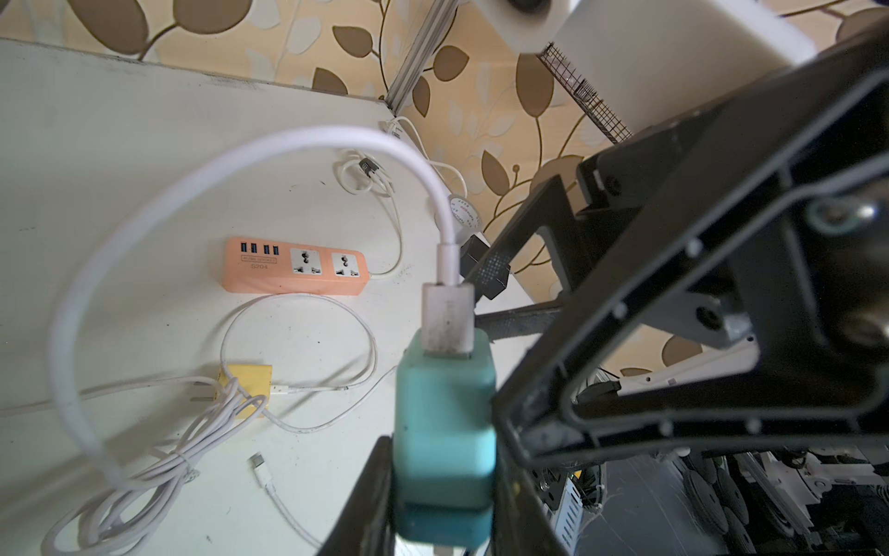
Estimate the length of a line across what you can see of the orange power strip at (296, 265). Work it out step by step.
True size ≈ 5.4 cm
Edge pixels: (295, 292), (298, 244)
Size in pixels = √((298 - 295)² + (292 - 244)²) = 48 px
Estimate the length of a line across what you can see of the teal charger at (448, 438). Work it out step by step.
True size ≈ 2.6 cm
Edge pixels: (392, 439), (495, 438)
Size in pixels = √((495 - 392)² + (439 - 438)²) = 103 px
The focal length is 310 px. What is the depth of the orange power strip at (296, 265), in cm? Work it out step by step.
Distance from the camera = focal length · true size / size in pixels = 310 · 5.4 / 48 = 34.9 cm
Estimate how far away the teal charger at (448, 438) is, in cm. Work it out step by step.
Distance from the camera = focal length · true size / size in pixels = 310 · 2.6 / 103 = 7.8 cm
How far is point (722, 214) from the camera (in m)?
0.066
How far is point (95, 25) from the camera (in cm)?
38.3
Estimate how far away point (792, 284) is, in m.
0.067
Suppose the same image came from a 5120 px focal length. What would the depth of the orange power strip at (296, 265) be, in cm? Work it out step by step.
Distance from the camera = focal length · true size / size in pixels = 5120 · 5.4 / 48 = 576.0 cm
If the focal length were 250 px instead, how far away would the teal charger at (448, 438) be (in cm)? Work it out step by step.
Distance from the camera = focal length · true size / size in pixels = 250 · 2.6 / 103 = 6.3 cm
